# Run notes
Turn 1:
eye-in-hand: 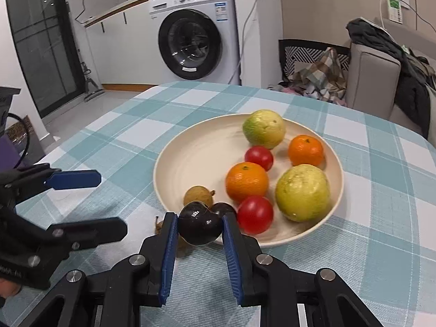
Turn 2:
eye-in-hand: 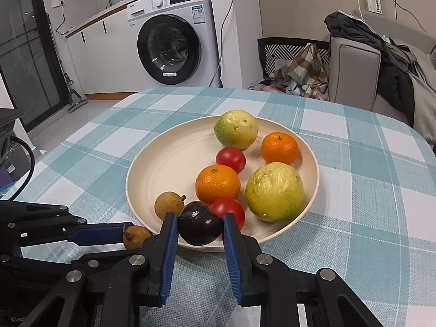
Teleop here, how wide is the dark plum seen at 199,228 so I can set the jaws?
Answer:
2.5 centimeters
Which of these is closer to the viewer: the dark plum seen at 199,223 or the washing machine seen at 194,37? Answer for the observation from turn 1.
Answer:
The dark plum
